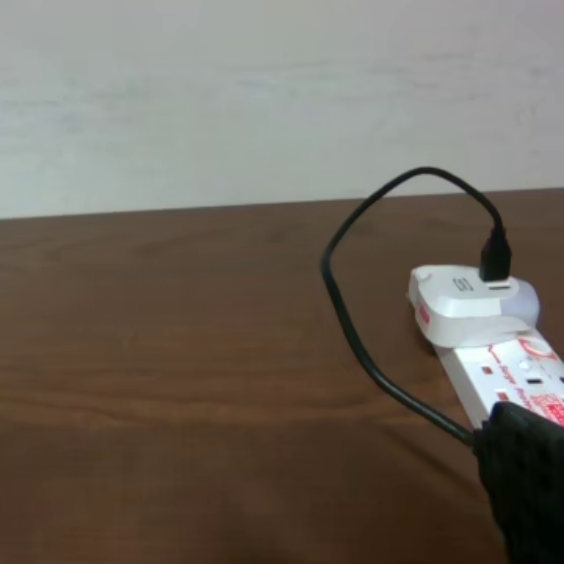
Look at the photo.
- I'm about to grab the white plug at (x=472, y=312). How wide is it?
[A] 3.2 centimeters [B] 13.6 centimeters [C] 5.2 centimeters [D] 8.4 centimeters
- C
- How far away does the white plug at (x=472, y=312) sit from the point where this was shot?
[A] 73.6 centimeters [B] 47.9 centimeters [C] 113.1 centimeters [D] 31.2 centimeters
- D
